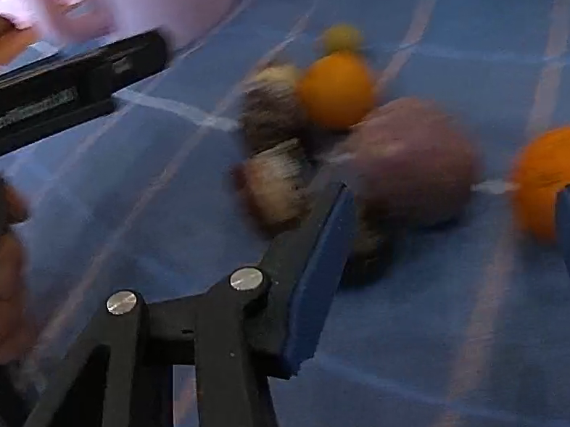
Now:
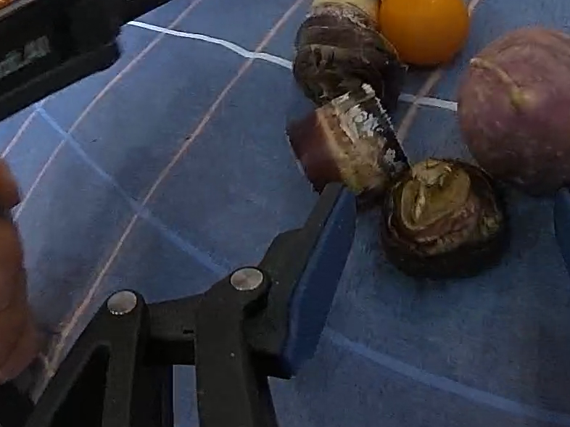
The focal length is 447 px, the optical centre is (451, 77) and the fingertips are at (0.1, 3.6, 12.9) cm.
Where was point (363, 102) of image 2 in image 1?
[279, 154]
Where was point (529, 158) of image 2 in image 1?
[399, 197]
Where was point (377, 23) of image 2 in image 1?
[299, 95]
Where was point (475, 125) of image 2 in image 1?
[358, 171]
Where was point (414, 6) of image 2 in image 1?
[326, 81]
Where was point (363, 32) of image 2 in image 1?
[290, 102]
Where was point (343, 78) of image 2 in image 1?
[273, 137]
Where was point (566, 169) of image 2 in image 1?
[426, 205]
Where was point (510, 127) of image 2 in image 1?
[383, 174]
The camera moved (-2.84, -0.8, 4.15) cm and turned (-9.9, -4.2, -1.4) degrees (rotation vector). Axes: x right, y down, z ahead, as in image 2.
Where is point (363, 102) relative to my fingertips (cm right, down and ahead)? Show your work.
Same point in image 1: (279, 154)
Lens distortion: too large to triangulate
Estimated depth ≈ 13.1 cm
Right of the camera = (x − centre x) × depth / focal length = (363 − 451) × 13.1 / 447 = -2.6 cm
Down from the camera = (y − centre y) × depth / focal length = (102 − 77) × 13.1 / 447 = 0.7 cm
From the fingertips = (right, down, depth) − fingertips = (-2.6, 0.7, 13.1) − (0.1, 3.6, 12.9) = (-2.7, -2.9, 0.2) cm
Between the fingers? no
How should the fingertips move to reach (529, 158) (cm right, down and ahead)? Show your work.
Same point in image 1: (399, 197)
Lens distortion: small
Corrected for the turn = (399, 197) rotated by (9.9, 4.2, 1.4) degrees = (431, 116)
Disparity in x = 431 − 529 = -98 px
Pixels from centre = 431 − 451 = -20 px
Depth = (focal length × move right − pixels from centre × move ahead) / disparity = (447 × (-2.84) − (-20) × 4.15) / (-98) = (-1269.48 − (-83)) / (-98) = -1186.48 / (-98) = 12.1 cm
Right of the camera = (x − centre x) × depth / focal length = (529 − 451) × 12.1 / 447 = 2.1 cm
Down from the camera = (y − centre y) × depth / focal length = (158 − 77) × 12.1 / 447 = 2.2 cm
From the fingertips = (right, down, depth) − fingertips = (2.1, 2.2, 12.1) − (0.1, 3.6, 12.9) = (2.0, -1.4, -0.8) cm
Between the fingers? maybe
